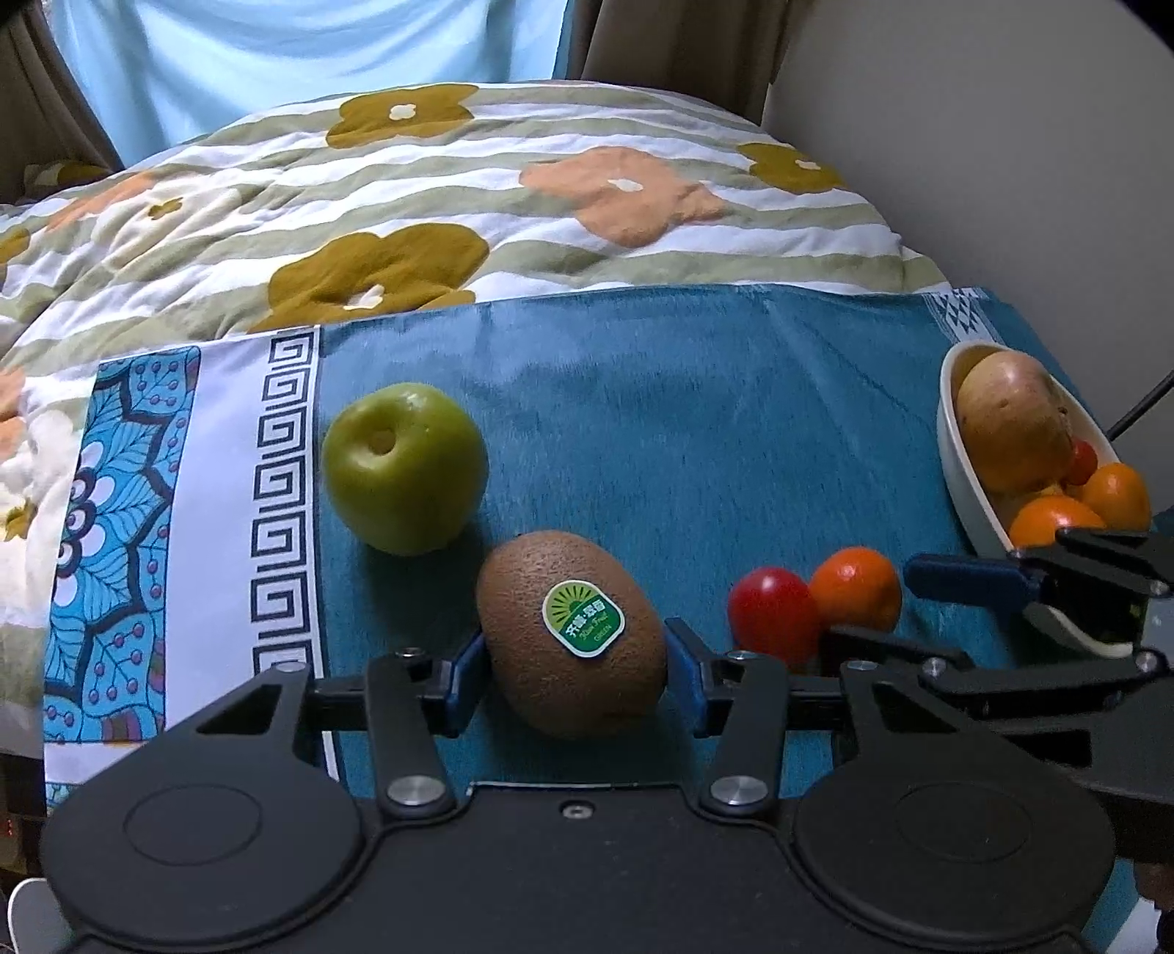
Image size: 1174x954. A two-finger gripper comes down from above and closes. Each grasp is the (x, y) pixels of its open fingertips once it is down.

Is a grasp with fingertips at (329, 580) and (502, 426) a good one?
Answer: Yes

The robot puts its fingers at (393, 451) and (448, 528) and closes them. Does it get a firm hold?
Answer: No

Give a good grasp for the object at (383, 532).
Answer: [[305, 520], [519, 465]]

